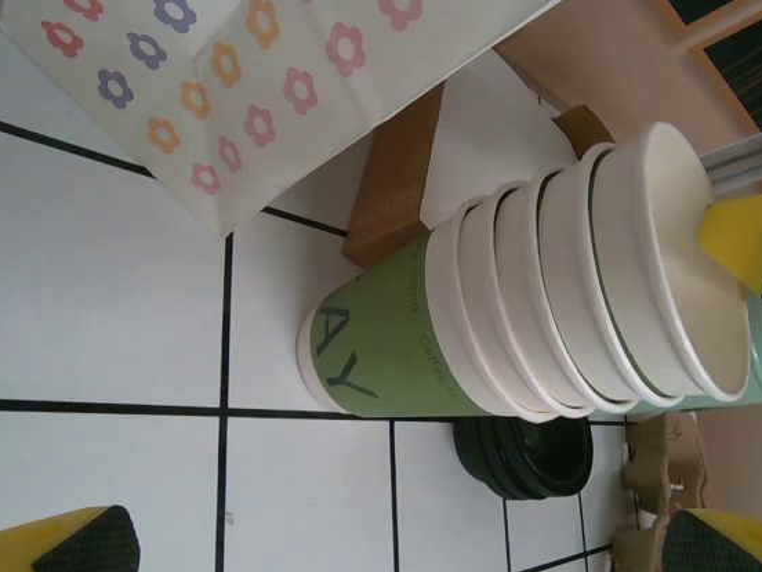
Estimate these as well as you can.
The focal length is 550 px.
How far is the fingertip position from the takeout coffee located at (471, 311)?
9.6 cm
